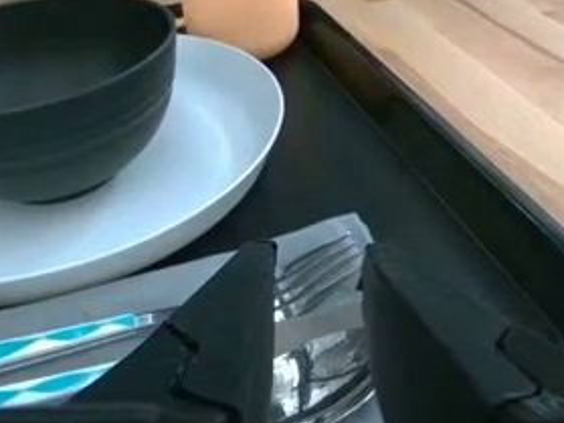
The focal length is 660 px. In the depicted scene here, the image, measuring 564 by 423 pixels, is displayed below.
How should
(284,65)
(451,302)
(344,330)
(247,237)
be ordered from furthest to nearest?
1. (284,65)
2. (247,237)
3. (344,330)
4. (451,302)

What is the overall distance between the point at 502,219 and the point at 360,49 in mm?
172

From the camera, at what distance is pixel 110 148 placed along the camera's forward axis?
30.2cm

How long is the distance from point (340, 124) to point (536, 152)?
10.9 cm

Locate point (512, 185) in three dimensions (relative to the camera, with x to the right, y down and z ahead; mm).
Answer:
(99, -12, 284)

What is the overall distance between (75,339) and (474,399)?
211 mm

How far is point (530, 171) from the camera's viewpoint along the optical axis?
1.109 ft

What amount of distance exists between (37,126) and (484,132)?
0.788 ft

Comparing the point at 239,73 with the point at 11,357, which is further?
the point at 239,73

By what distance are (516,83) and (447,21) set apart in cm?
11.8

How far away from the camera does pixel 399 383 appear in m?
0.090

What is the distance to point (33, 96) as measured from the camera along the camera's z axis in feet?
1.221

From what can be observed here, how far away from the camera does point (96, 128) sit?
0.286m

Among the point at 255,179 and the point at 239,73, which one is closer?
the point at 255,179

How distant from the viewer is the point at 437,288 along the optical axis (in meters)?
0.088

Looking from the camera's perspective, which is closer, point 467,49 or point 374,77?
point 374,77

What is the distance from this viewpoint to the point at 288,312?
25.5 centimetres

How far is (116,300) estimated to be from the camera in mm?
269

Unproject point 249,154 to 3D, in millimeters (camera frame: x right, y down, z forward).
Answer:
(-17, -31, 353)

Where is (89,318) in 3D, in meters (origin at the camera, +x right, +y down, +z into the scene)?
(-0.076, 0.042, 0.262)

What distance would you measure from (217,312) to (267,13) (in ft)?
1.292

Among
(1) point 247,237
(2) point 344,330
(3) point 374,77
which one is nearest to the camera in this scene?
(2) point 344,330

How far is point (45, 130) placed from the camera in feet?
0.890
